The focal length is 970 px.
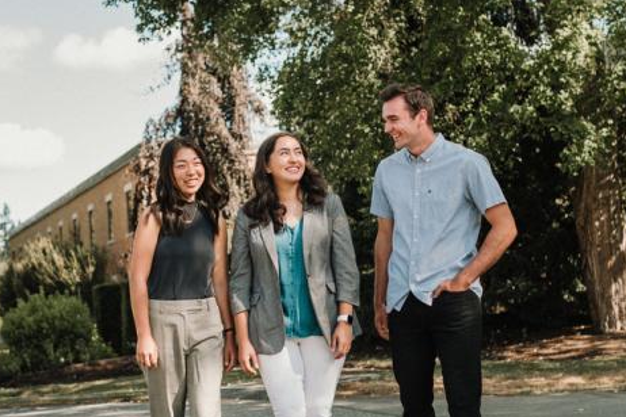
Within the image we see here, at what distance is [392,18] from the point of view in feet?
51.5

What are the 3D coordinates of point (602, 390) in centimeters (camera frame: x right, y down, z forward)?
(307, 195, 1048)

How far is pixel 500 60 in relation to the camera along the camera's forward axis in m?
15.1

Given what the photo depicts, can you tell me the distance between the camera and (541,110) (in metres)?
16.2

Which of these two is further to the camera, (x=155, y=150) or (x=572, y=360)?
(x=155, y=150)

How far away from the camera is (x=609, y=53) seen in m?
15.2

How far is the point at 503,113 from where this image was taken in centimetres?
1566

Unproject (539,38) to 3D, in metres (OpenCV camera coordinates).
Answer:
(3.70, -2.77, 16.27)

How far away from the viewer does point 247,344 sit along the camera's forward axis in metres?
4.61

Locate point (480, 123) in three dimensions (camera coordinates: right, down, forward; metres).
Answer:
(2.66, -1.35, 15.78)

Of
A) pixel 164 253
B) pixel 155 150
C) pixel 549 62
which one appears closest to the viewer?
pixel 164 253

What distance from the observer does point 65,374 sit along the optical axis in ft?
57.3

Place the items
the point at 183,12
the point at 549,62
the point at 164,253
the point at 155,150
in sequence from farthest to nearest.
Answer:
1. the point at 155,150
2. the point at 183,12
3. the point at 549,62
4. the point at 164,253

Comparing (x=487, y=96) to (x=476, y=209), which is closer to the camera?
(x=476, y=209)

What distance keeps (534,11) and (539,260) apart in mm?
5596

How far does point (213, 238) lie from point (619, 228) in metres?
15.0

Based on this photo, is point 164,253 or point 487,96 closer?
point 164,253

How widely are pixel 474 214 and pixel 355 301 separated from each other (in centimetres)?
71

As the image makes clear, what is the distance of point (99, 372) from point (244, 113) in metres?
11.6

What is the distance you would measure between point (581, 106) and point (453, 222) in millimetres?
11985

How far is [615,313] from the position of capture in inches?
719

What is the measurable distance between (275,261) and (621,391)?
6792mm

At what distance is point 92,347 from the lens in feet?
62.0
